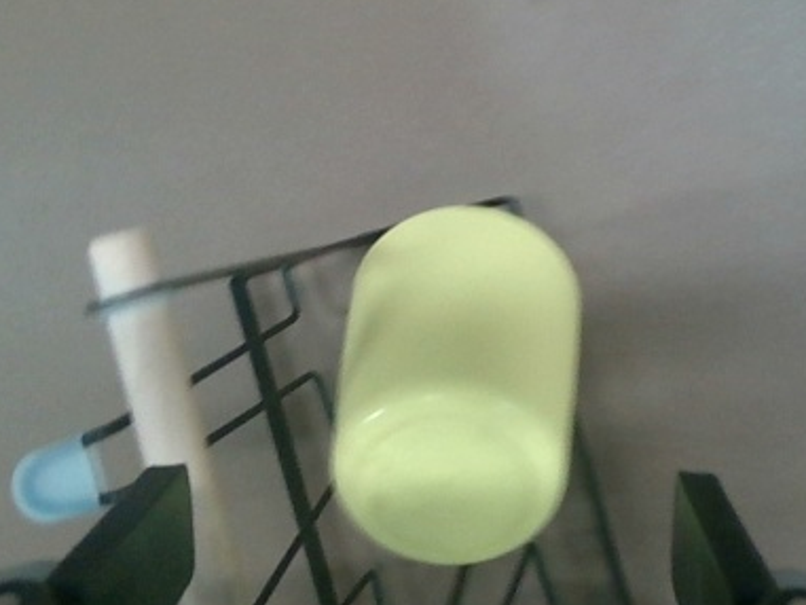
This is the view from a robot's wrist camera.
Prompt: Would a ruler show the yellow cup as wider than 4 cm? Return a boolean.
Response: True

Prompt: Estimate depth: the yellow cup. No need to be exact.
Response: 20 cm.

Prompt: What is the longest dimension of the yellow cup? No need to be exact.
Response: 9 cm.

